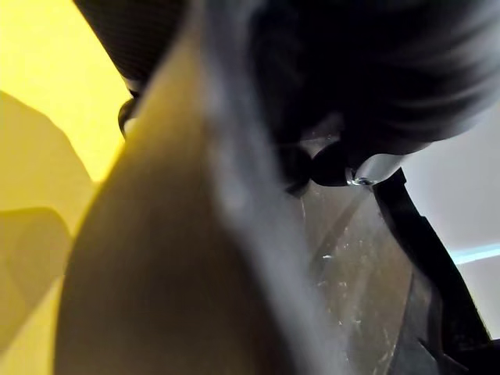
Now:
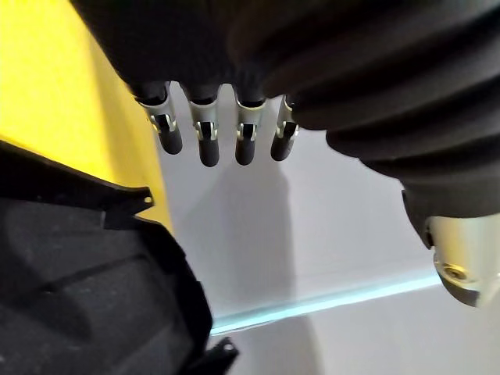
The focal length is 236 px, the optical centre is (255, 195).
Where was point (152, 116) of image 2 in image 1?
moved
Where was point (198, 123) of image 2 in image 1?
moved
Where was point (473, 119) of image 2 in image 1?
moved
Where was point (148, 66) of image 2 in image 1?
on the gripper
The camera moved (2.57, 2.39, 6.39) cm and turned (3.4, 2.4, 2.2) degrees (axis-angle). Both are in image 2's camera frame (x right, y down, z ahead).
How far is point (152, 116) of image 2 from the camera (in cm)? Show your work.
In image 1: it moved, so can't triangulate
Depth by eye ≈ 13.3 cm
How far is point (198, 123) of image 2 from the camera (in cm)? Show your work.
In image 1: it moved, so can't triangulate
Depth by eye ≈ 15.2 cm
